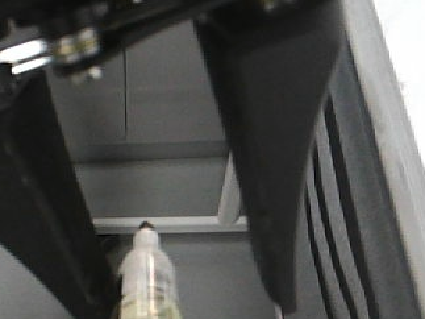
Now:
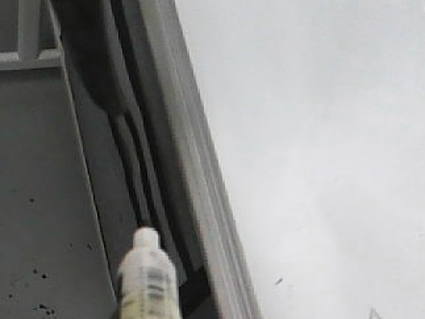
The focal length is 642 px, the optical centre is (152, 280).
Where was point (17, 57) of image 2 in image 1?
[217, 220]
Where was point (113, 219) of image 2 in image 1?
out of view
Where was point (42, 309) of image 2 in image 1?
out of view
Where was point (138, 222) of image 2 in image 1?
out of view
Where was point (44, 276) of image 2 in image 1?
out of view
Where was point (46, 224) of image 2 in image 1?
out of view
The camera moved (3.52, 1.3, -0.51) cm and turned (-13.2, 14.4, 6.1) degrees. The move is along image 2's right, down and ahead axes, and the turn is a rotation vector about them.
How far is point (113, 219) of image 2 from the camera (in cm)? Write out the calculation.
Same point in image 1: out of view, so can't triangulate
Depth: about 61.1 cm
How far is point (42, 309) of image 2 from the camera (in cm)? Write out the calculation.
Same point in image 1: out of view, so can't triangulate
Depth: about 109.9 cm
